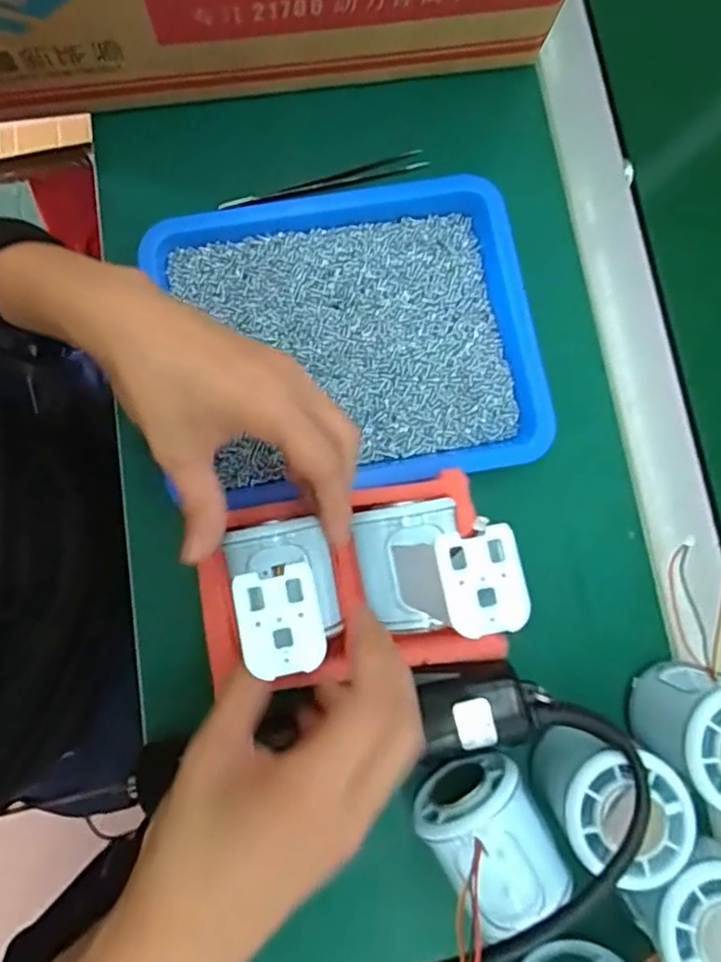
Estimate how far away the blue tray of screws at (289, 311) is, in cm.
37.0
